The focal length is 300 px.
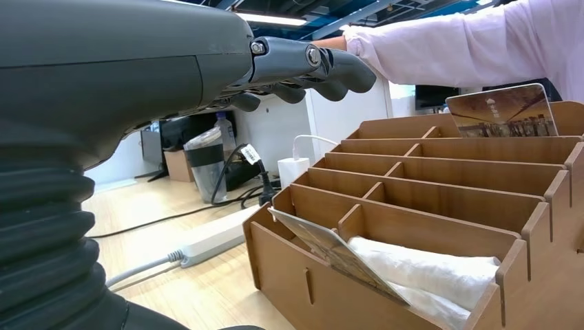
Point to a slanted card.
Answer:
(337,254)

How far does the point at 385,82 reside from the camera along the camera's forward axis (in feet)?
1.858
